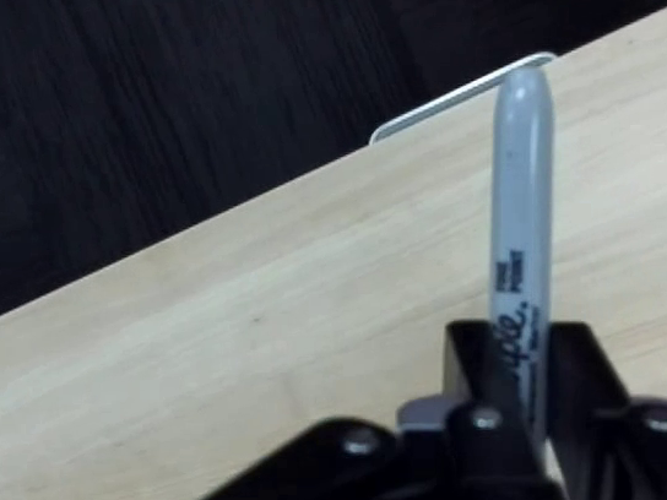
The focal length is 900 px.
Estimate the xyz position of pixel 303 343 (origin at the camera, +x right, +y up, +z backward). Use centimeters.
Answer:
(-1.1, -3.6, -34.7)

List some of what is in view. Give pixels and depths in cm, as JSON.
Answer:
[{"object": "grey marker", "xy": [521, 181], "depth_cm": 16.7}]

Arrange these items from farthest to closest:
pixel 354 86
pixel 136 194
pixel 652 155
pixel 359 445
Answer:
pixel 136 194 → pixel 354 86 → pixel 652 155 → pixel 359 445

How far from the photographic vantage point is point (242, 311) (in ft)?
1.158

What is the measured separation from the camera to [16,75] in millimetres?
1355

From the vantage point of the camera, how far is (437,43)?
1196 mm

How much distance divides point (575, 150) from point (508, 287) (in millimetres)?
171

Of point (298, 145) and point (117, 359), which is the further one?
point (298, 145)

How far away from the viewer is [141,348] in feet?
1.192

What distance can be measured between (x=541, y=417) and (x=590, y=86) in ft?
0.621

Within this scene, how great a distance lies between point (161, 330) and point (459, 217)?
12.7 centimetres

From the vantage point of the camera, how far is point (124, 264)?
36.4 cm

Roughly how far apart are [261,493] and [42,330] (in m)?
0.288

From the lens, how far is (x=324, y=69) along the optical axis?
123.6cm

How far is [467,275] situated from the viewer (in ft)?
1.088

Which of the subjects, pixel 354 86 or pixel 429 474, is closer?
pixel 429 474

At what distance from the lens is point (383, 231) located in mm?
339

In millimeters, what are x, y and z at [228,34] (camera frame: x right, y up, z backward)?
(-144, 298, -1270)
